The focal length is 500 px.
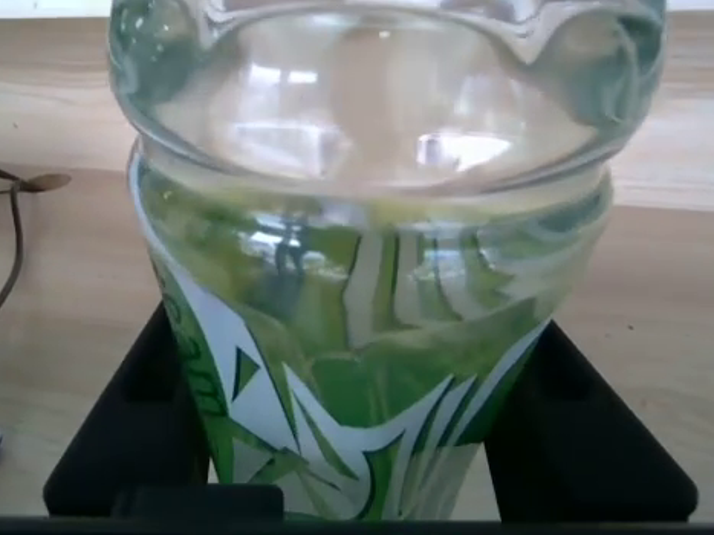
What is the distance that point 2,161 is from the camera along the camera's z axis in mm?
516

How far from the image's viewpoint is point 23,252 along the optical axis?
1.148 feet

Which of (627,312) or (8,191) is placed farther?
(8,191)

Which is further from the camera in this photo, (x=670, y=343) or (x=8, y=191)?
(x=8, y=191)

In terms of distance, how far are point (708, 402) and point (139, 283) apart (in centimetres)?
31.8

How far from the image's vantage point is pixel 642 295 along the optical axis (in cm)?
31.6

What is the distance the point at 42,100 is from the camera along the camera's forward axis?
47.5cm

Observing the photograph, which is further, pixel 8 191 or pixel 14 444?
pixel 8 191

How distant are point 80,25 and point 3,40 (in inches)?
3.59

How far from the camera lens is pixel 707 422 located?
0.783ft

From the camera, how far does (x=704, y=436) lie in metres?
0.232

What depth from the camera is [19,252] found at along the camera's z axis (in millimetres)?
348

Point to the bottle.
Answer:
[375,300]

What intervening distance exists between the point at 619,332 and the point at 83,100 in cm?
49.4

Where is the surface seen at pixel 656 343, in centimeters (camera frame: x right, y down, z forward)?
(15.7, 4.0, 28.2)

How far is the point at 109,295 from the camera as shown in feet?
1.010

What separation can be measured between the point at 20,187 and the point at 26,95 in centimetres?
10.6

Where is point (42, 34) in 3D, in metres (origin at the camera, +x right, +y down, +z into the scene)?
(-0.296, -0.220, 0.439)
